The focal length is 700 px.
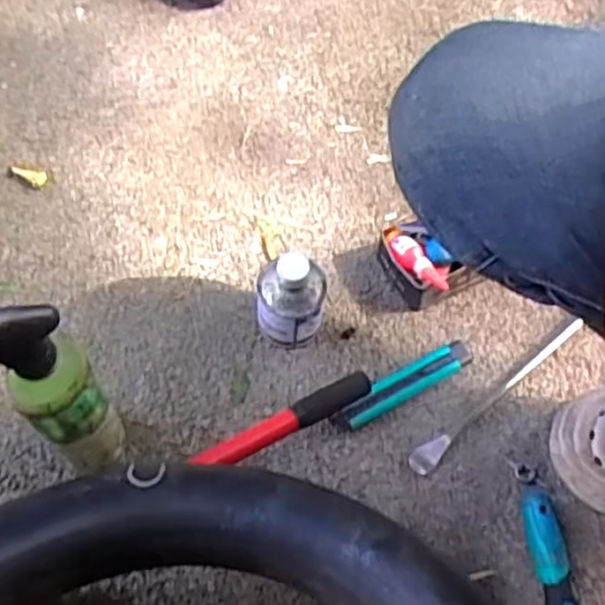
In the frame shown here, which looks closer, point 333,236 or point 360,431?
point 360,431

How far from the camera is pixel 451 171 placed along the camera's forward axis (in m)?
0.425

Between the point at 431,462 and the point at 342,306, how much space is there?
0.181 meters

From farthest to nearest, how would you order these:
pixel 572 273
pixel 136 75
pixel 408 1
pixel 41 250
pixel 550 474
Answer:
pixel 408 1 → pixel 136 75 → pixel 41 250 → pixel 550 474 → pixel 572 273

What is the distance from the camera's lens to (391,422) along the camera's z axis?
2.210ft

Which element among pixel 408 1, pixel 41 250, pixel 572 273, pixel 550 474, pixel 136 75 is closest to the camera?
pixel 572 273

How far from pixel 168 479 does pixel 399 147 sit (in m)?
0.267

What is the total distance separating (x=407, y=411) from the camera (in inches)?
26.72

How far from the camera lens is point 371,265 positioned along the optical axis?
0.754 meters

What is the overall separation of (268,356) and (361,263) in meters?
0.149

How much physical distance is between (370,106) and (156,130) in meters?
0.263

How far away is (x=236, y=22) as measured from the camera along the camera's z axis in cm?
90.2

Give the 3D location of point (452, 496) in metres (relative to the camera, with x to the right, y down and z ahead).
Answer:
(0.138, 0.178, 0.645)

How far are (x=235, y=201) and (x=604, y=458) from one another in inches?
17.85

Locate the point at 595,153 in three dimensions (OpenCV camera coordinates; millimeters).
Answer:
(161, -82, 386)

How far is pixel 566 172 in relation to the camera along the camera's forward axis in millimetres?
392

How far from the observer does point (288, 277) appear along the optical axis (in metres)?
0.619

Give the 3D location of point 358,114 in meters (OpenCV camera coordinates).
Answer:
(0.068, -0.230, 0.855)

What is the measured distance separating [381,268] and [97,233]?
0.309 metres

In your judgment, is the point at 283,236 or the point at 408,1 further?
the point at 408,1

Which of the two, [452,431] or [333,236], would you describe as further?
[333,236]

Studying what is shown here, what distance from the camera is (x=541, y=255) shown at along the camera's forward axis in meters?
0.421

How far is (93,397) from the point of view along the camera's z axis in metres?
0.520
